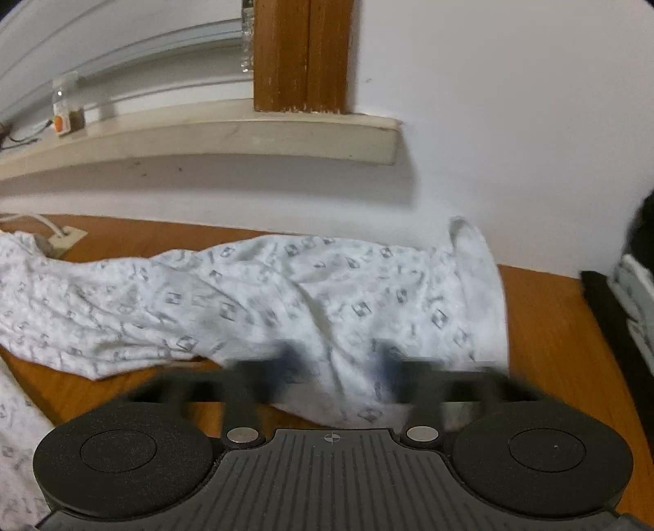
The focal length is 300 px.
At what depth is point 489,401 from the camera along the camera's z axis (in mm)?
67

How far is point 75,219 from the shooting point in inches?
11.58

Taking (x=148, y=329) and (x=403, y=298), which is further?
(x=403, y=298)

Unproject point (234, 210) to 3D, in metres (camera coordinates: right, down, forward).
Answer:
(-0.094, -0.060, 0.275)

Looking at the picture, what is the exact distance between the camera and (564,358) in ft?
0.585

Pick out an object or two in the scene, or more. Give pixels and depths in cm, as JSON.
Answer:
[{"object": "garment", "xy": [285, 294], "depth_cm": 19.0}]

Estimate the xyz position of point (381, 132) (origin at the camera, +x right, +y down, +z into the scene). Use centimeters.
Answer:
(3.0, -9.1, 18.2)

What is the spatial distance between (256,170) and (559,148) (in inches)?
10.28

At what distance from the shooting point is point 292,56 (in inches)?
6.85

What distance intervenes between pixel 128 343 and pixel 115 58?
346 mm

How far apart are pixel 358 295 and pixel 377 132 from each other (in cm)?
10.8

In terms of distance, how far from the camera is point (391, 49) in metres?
0.172

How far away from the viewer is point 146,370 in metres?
0.154

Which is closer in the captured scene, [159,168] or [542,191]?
[542,191]

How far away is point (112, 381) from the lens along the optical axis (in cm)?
14.2

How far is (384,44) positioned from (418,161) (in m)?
0.096

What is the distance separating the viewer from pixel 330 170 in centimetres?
24.0
